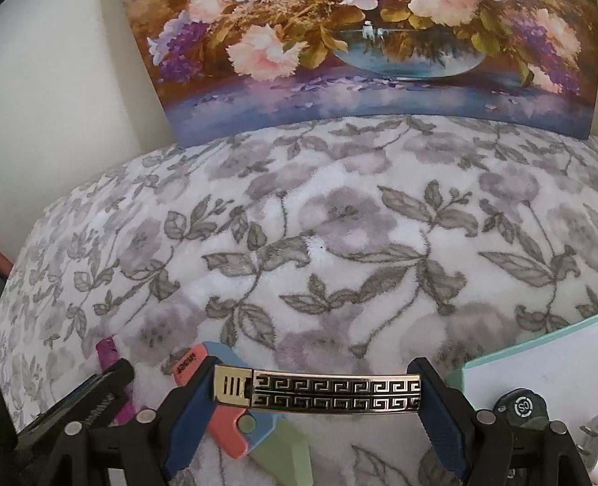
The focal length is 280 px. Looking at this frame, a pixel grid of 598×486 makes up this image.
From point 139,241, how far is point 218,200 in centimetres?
9.7

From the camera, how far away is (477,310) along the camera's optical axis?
0.470ft

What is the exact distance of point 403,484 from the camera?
0.097 meters

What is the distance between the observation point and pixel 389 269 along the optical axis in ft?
0.574

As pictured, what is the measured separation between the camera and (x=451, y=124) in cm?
26.3

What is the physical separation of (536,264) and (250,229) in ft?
0.739

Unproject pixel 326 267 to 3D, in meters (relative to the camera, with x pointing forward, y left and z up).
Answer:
(0.187, -0.018, -0.017)

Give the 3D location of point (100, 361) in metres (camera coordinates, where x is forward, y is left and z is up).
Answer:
(0.172, 0.167, -0.090)

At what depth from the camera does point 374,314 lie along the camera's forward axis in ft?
0.524

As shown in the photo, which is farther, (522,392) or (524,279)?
(524,279)

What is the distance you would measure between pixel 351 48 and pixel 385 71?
0.146ft

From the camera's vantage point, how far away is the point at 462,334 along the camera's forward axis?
138mm

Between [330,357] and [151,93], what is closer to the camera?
[330,357]

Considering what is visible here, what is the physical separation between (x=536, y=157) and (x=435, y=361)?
0.255m

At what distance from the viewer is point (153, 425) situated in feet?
0.191

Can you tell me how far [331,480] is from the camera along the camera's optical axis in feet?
0.352

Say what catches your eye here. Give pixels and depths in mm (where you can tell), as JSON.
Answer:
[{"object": "black toy car", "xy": [521, 409], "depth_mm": 88}, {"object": "flower painting", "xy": [353, 40]}]

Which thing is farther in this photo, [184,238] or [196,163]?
[196,163]
